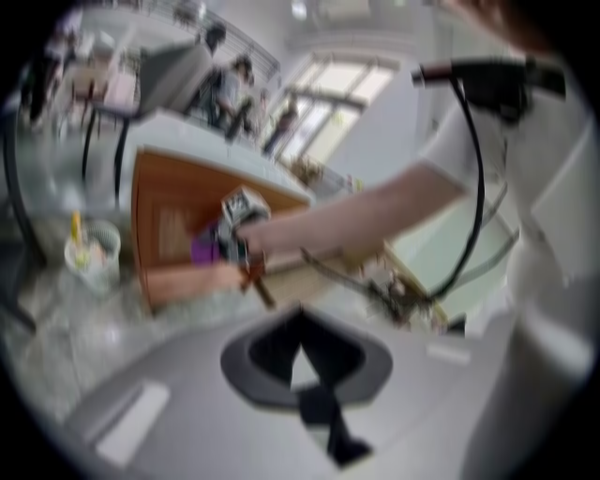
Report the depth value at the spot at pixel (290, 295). Maybe 3.4 ft.
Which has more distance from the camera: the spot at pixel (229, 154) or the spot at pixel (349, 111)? Probably the spot at pixel (349, 111).
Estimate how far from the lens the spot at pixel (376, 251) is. The spot at pixel (376, 251) sits about 7.2 ft away.
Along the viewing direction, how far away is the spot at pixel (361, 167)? Its depth is about 7.8 ft.
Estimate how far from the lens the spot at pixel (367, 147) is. Looks like 7.5 ft.
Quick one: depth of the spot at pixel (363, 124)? Approximately 7.5 ft.
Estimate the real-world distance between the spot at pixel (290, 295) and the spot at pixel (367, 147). approx 9.4 ft
